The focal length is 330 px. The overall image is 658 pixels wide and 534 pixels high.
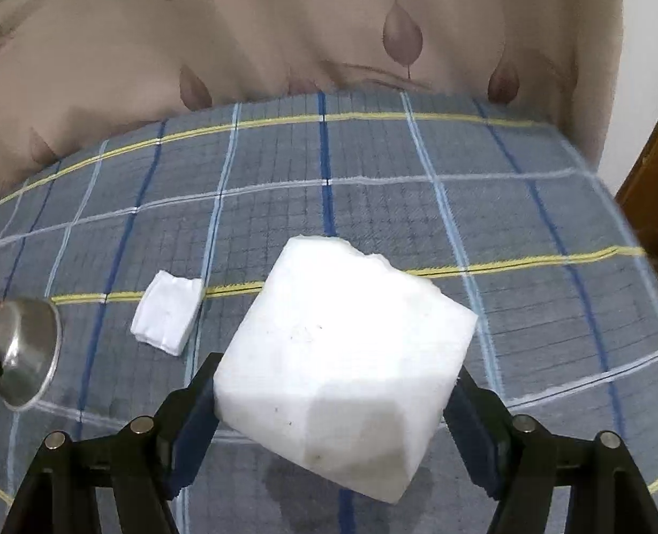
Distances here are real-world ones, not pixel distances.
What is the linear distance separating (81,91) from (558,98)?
67.6cm

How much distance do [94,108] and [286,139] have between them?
0.289m

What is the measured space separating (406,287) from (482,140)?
1.048 ft

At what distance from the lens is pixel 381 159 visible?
31.8cm

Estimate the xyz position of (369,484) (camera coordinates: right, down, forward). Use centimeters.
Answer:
(1.1, 5.8, 7.4)

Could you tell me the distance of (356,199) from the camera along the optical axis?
29.0 cm

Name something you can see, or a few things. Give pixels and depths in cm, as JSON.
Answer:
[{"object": "large white foam block", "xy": [340, 363], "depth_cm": 8.9}, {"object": "checked bedspread", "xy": [522, 208], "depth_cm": 27.2}]

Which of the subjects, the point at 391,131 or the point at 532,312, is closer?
the point at 532,312

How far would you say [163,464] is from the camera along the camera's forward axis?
6.1 centimetres

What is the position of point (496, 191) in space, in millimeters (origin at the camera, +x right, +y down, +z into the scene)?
(163, -74, 286)

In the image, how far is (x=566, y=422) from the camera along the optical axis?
0.164 metres

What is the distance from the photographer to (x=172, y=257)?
0.270 meters

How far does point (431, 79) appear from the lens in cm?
37.1

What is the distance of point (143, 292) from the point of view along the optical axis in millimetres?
251

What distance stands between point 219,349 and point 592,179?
0.421 metres

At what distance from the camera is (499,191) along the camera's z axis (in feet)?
0.941

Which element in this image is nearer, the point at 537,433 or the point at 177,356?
the point at 537,433
